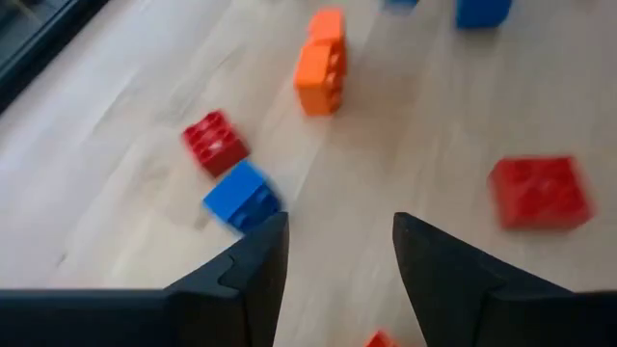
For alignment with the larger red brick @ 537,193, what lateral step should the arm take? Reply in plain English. For the larger red brick @ 537,193: 93 millimeters to the right.
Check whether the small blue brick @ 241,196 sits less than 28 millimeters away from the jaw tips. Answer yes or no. no
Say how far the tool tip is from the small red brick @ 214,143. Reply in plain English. About 116 millimeters straight-line.
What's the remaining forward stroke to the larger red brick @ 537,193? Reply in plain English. The larger red brick @ 537,193 is 33 millimeters ahead.
